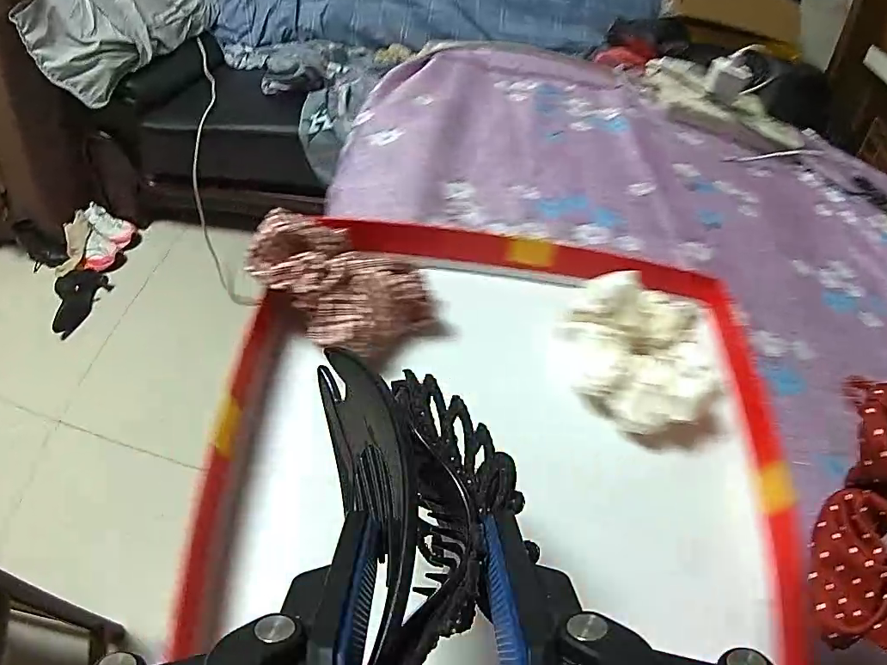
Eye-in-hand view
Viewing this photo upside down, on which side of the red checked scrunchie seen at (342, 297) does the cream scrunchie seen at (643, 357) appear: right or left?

Left.

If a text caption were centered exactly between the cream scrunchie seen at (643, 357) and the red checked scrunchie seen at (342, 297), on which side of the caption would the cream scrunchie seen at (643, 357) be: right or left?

Right.

